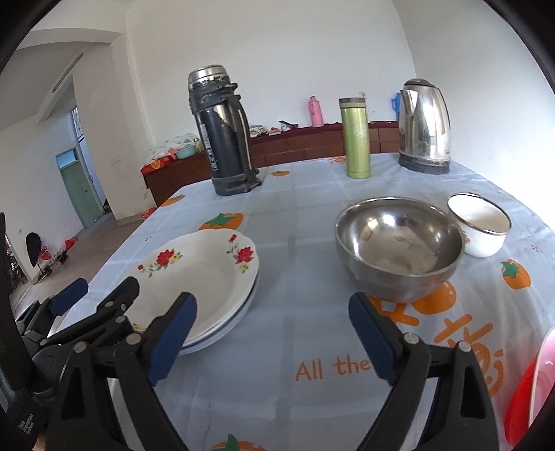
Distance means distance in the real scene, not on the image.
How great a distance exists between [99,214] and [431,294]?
646.2 cm

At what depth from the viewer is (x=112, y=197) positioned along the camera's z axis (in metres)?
3.040

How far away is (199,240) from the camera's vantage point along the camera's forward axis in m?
0.276

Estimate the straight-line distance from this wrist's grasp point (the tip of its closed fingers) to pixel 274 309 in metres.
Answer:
0.078

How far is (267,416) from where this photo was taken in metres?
0.111

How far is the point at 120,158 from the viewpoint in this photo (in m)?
2.606

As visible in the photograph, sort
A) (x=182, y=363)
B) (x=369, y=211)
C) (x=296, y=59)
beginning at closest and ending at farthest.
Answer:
(x=182, y=363) → (x=369, y=211) → (x=296, y=59)

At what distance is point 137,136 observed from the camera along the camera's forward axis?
238.6 cm

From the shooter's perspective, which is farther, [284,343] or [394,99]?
[394,99]

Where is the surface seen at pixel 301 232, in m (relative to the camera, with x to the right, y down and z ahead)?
(0.043, -0.007, 0.305)

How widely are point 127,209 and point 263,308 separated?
3886 mm

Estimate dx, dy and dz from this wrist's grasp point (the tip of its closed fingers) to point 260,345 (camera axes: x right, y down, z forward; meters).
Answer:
(-0.011, 0.057, 0.039)

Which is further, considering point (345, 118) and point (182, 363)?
point (345, 118)

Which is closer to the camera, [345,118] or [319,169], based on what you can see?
[345,118]

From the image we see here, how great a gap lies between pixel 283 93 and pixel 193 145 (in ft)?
4.028

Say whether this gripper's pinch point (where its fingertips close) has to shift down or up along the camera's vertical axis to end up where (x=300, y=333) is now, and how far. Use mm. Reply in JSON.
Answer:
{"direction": "down", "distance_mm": 47}

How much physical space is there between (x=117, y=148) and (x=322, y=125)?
3053 millimetres

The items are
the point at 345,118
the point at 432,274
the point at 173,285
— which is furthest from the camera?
the point at 345,118

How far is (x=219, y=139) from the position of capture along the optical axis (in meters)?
0.443

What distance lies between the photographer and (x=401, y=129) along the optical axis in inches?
17.25

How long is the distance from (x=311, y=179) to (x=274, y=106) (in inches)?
83.65

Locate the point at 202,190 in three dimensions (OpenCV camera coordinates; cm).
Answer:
(-20.9, -14.2, 61.7)

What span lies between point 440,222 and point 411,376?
0.183 m

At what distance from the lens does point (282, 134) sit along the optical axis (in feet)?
6.515

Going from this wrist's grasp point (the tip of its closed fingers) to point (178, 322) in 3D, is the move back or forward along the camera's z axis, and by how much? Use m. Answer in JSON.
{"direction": "back", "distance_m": 0.042}

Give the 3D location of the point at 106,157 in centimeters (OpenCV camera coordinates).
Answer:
(-277.9, -135.6, 260.2)

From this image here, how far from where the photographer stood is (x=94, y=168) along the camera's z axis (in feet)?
8.978
